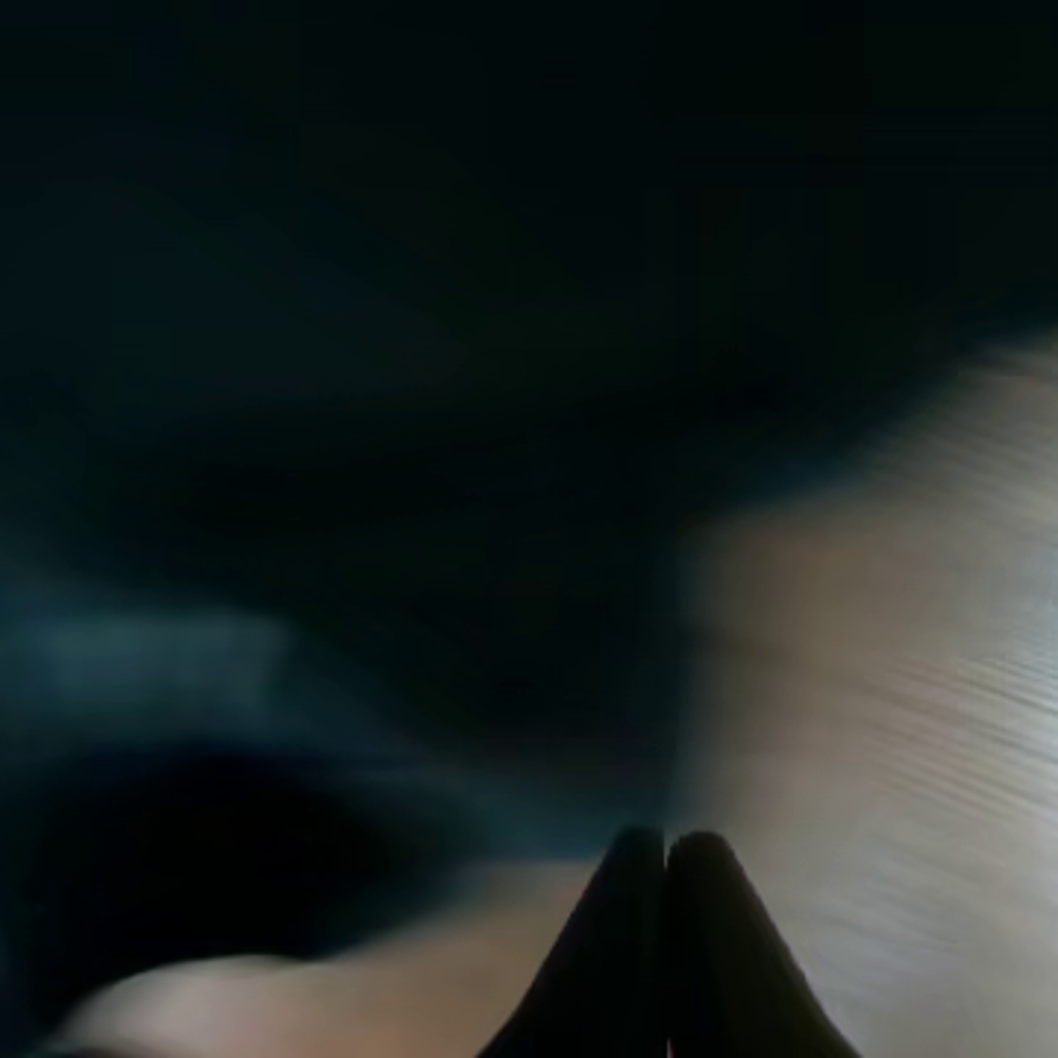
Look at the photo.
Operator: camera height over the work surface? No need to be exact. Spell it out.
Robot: Nine centimetres
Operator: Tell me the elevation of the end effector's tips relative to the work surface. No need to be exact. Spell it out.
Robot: Four centimetres
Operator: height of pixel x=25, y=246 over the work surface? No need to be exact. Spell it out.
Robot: Zero centimetres
